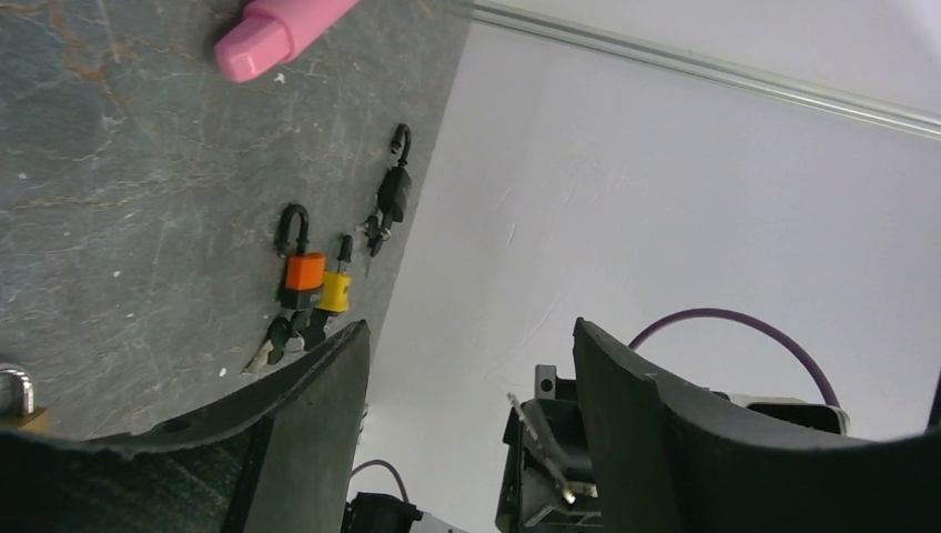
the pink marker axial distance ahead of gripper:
17.3 cm
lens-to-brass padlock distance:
18.8 cm
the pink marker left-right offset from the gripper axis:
left: 9.8 cm
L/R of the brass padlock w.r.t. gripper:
left
